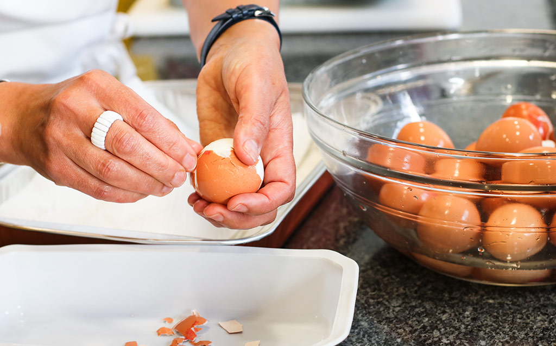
the depth at the watch, in meters? Tell me briefly.
About 0.666 metres.

the depth at the peeled egg at (x=225, y=173), in meters? Tell me briefly.
About 0.556 metres.

the depth at the spot at pixel (x=167, y=174), in meters? Tell me briefly.
About 0.544 metres.

the depth at the spot at pixel (x=21, y=200), in meters? Tell me briefly.
About 0.679 metres.

the depth at the white ring, in meters? Tell me briefly.
About 0.520 metres.

the depth at the spot at pixel (x=16, y=275), in meters? Tell me briefly.
About 0.583 metres.

